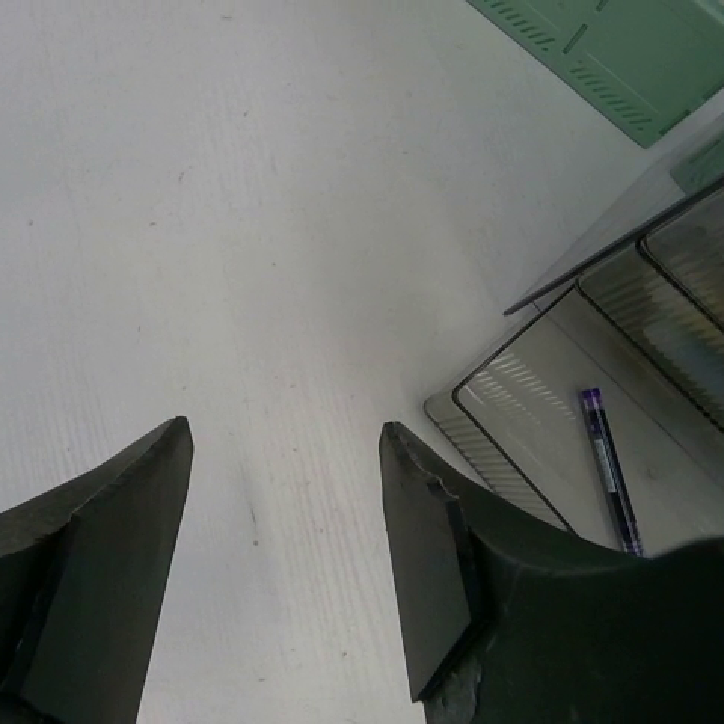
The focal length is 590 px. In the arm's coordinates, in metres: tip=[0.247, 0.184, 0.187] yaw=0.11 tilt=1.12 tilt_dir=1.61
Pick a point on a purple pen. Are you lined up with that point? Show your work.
Purple pen: at (608, 465)
Where the gripper would land if it went straight down: (246, 474)
Error right in the image ≈ 0.201 m
Error up in the image ≈ 0.008 m
Image right, in the arm's axes = (cos(yaw), sin(yaw)) = (cos(0.11), sin(0.11)) = (0.994, 0.110)
Image up, in the arm's axes = (-sin(yaw), cos(yaw)) = (-0.110, 0.994)
Move = error right × image right + error up × image up = 0.201 × (0.994, 0.110) + 0.008 × (-0.110, 0.994) = (0.199, 0.030) m
Goal = tip + move = (0.247, 0.184) + (0.199, 0.030) = (0.446, 0.214) m
Distance to move = √(0.199² + 0.030²) = 0.201 m
Lined up (within 0.02 m)? 0.201 ≥ 0.02, so no
